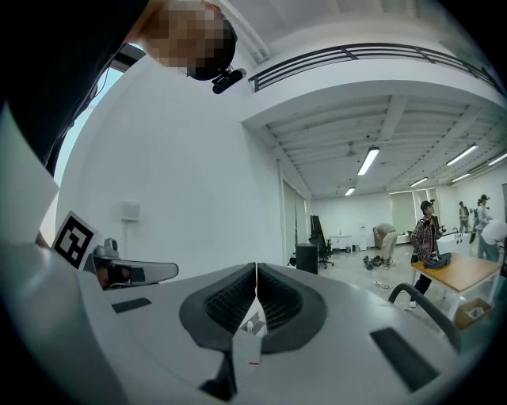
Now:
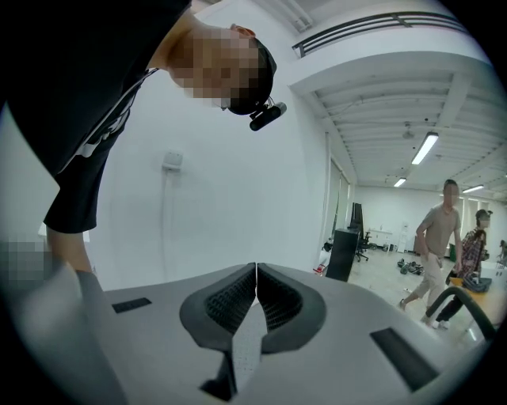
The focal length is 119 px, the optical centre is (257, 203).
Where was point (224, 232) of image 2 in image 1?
[187, 272]
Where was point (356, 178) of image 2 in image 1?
[310, 193]
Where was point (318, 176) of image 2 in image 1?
[272, 201]
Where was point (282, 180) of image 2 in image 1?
[237, 213]
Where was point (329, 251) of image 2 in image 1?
[294, 265]
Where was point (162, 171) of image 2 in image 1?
[122, 223]
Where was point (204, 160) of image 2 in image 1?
[160, 207]
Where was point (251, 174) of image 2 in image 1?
[206, 213]
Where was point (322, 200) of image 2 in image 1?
[279, 221]
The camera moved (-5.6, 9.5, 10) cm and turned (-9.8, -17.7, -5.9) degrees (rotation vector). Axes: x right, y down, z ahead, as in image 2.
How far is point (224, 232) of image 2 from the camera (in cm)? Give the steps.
Same point in image 1: (187, 272)
Lens distortion: too large to triangulate
Estimated depth ≈ 67.0 cm
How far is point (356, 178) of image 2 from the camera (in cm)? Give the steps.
Same point in image 1: (310, 193)
Lens distortion: too large to triangulate
Estimated depth ≈ 412.7 cm
